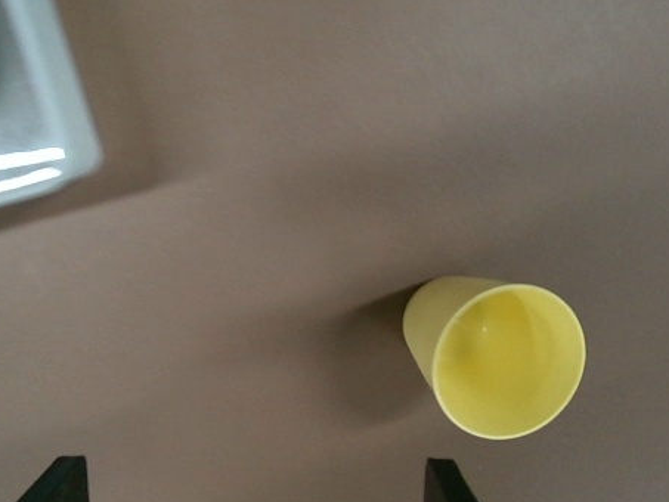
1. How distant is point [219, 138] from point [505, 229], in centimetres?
~17.9 centimetres
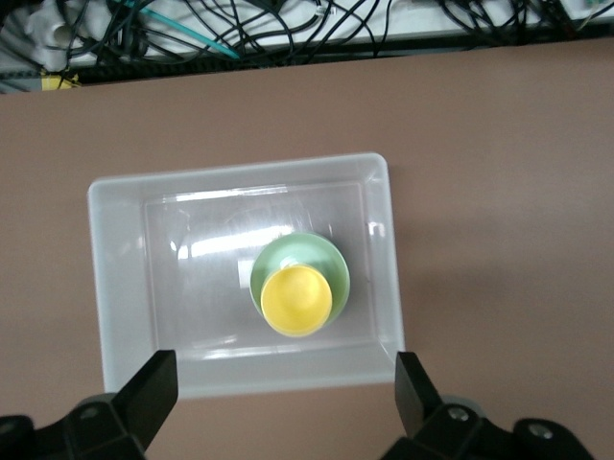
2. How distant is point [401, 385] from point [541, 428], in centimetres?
~5.3 centimetres
